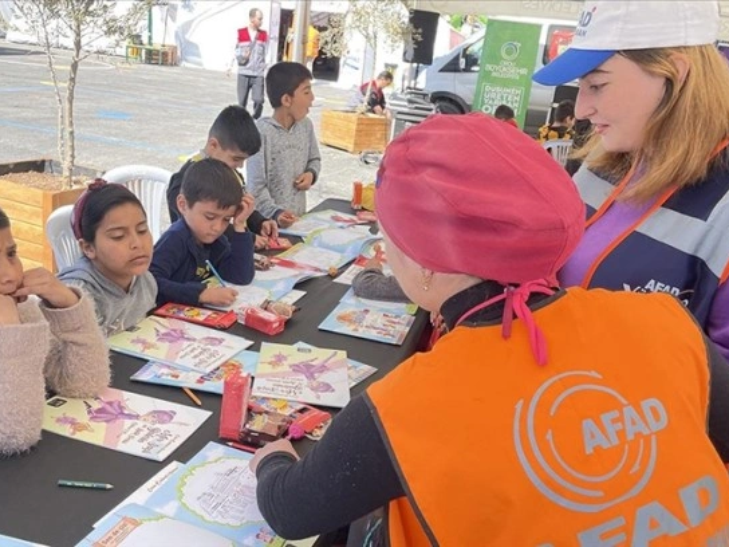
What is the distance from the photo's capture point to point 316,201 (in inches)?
260

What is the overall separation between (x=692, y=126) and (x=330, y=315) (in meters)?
1.31

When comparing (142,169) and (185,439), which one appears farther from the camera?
(142,169)

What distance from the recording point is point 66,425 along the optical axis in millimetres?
1542

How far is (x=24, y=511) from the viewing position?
4.11ft

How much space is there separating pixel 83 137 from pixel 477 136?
8224 millimetres

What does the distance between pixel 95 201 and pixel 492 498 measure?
1.61m

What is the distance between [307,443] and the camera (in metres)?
1.57

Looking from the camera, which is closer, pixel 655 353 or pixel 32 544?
pixel 655 353

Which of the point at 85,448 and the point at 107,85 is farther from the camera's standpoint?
the point at 107,85

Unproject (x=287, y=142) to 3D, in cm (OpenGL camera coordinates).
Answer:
(-41, 69, -381)

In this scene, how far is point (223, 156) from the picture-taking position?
312 centimetres

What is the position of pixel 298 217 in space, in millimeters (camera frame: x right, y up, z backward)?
(-335, 281, -3635)

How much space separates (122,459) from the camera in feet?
4.73

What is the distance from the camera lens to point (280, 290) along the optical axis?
2543 millimetres

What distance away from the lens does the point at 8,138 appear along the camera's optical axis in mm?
7650

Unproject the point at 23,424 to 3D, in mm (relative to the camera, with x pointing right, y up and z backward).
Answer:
(-673, -298, -1413)

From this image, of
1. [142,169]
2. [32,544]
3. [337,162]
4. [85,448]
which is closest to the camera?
[32,544]

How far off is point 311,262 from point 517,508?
7.01ft

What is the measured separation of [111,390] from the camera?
1.71m

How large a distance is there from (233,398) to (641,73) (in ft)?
3.40

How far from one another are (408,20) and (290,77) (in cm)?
728

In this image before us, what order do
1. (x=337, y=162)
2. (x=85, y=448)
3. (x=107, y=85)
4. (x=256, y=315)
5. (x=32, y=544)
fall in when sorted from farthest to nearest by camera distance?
(x=107, y=85) > (x=337, y=162) > (x=256, y=315) > (x=85, y=448) > (x=32, y=544)
